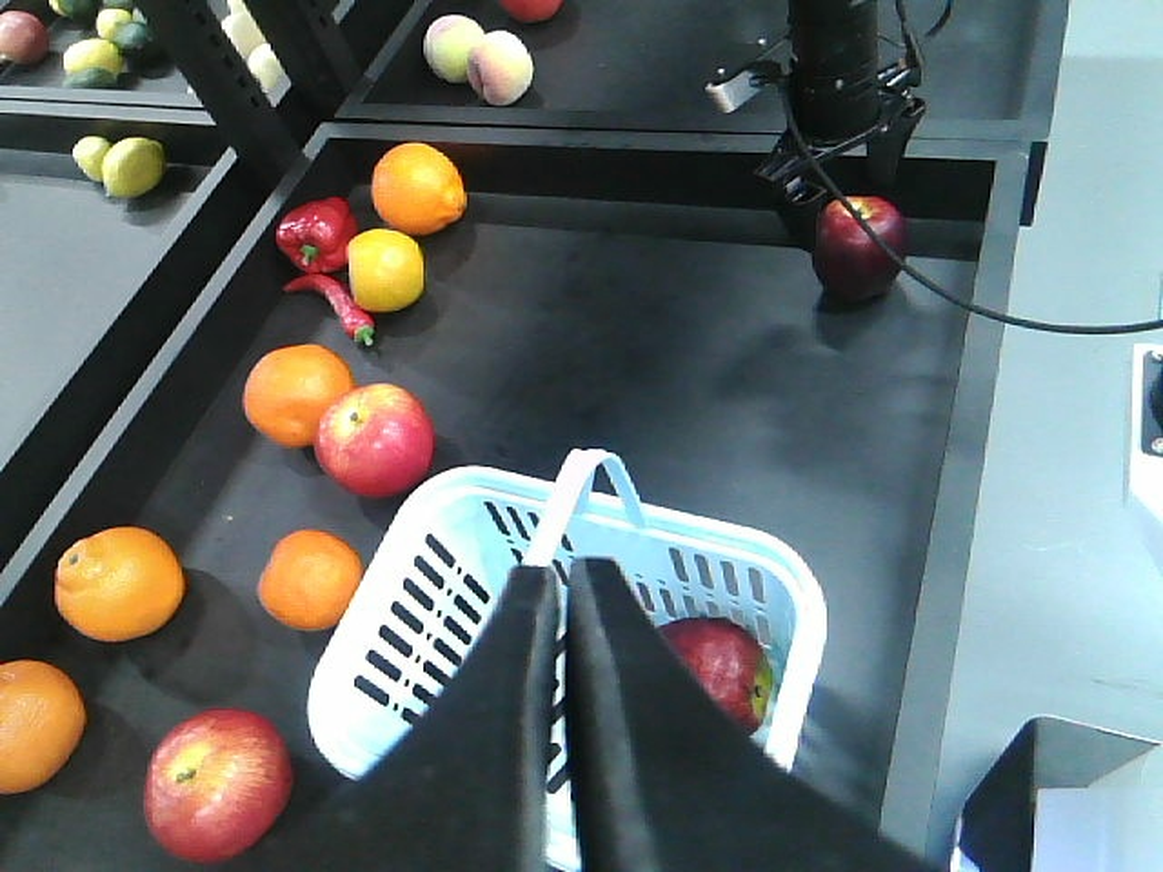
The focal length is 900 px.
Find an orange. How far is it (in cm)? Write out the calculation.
Location: (119, 576)
Opposite edges: (119, 527), (119, 640)
Size in the image = 640 - 527 = 113 px
Physical size: about 9.0 cm
Distance from the camera = focal length * physical size / size in the image = 900 * 9.0 / 113 = 71.7 cm
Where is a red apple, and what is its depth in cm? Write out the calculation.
Location: (220, 776)
Opposite edges: (167, 735), (265, 832)
Size in the image = sqrt((265 - 167)^2 + (832 - 735)^2) = 138 px
Physical size: about 9.4 cm
Distance from the camera = focal length * physical size / size in the image = 900 * 9.4 / 138 = 61.3 cm
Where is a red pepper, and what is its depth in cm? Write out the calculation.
Location: (313, 235)
Opposite edges: (317, 200), (317, 271)
Size in the image = 271 - 200 = 71 px
Physical size: about 7.7 cm
Distance from the camera = focal length * physical size / size in the image = 900 * 7.7 / 71 = 97.6 cm
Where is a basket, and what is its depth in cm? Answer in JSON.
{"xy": [475, 522], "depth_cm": 60.9}
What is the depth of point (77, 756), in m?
0.73
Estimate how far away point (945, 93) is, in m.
0.89
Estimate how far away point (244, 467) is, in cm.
85.8
